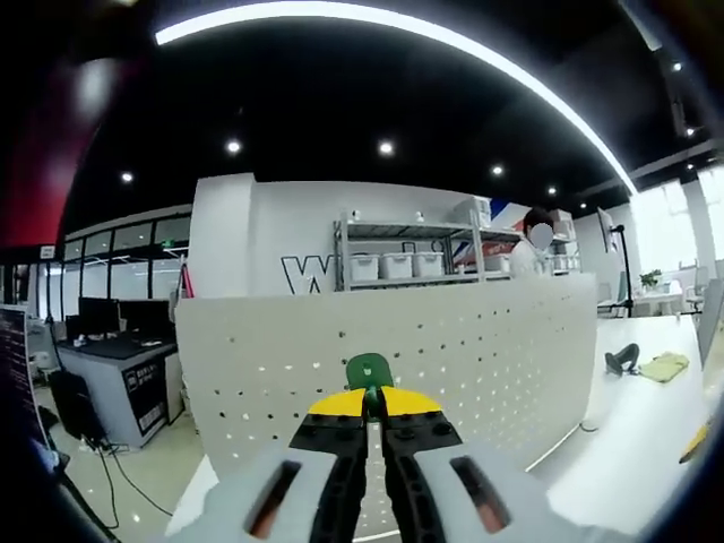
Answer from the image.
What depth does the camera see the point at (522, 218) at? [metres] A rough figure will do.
The camera is 3.68 metres from the point at (522, 218).
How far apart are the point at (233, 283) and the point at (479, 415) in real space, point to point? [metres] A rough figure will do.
Best guess: 2.39 metres.
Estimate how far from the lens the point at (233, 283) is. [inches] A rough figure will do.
Roughly 83 inches.
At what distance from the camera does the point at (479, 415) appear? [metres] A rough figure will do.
0.24 metres, roughly.
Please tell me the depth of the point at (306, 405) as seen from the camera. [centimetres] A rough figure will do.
About 20 centimetres from the camera.
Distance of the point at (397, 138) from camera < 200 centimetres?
Nope.
